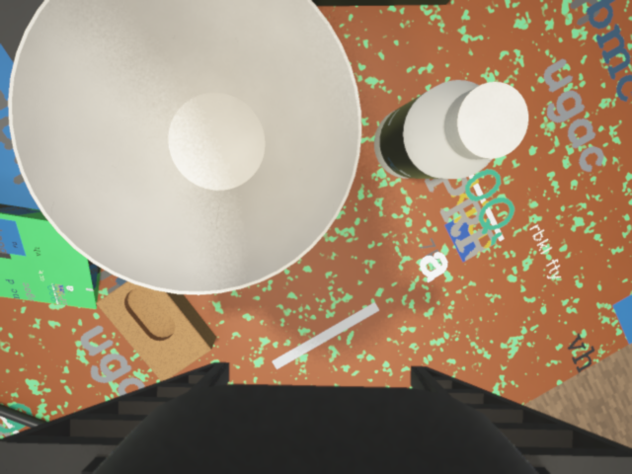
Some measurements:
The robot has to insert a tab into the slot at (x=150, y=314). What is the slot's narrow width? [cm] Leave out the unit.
1.9
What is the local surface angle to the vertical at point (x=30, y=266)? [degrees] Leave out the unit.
63
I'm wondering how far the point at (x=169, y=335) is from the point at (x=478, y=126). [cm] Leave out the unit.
21.7
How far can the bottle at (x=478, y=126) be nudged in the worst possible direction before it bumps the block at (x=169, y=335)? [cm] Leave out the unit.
16.1
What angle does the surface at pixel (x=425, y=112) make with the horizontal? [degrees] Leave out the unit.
64
